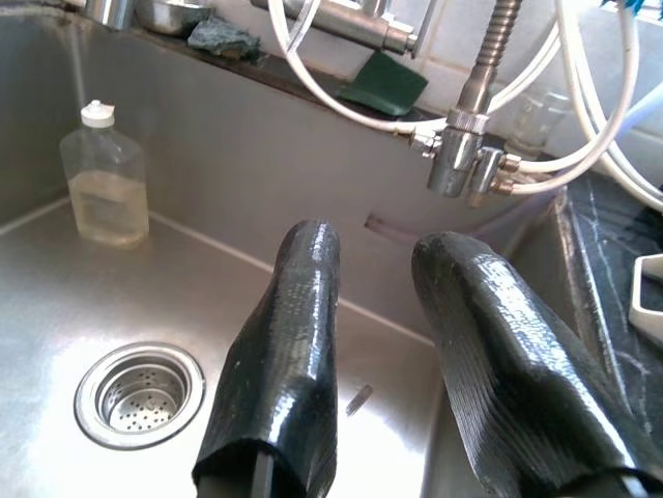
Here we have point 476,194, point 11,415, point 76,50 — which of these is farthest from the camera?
point 76,50

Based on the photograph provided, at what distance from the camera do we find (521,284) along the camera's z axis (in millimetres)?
70

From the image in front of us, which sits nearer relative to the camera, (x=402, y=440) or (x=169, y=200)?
(x=402, y=440)

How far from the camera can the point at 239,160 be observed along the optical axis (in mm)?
448

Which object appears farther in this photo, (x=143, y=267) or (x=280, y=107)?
(x=143, y=267)

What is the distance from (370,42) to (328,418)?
0.36 meters

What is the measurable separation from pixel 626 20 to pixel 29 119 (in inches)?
20.60

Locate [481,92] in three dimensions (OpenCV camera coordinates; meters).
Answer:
(0.083, -0.082, 0.233)

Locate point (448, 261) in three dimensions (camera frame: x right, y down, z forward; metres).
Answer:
(0.022, 0.004, 0.080)

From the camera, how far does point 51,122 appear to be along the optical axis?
0.46 metres

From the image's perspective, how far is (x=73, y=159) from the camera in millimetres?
426

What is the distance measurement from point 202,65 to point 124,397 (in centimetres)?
32.2

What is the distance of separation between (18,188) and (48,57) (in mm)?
144

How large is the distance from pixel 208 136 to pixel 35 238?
231 mm

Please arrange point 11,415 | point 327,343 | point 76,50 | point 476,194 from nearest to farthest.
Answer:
point 327,343 < point 476,194 < point 11,415 < point 76,50

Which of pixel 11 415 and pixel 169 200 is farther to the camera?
pixel 169 200

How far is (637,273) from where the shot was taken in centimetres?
22.8

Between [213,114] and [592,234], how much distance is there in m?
0.36

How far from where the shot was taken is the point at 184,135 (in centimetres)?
45.8

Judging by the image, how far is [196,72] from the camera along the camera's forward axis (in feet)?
1.36

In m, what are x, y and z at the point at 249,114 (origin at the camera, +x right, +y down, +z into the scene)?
(-0.083, -0.126, 0.417)

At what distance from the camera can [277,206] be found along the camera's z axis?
45.9 cm

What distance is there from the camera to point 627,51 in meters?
0.24
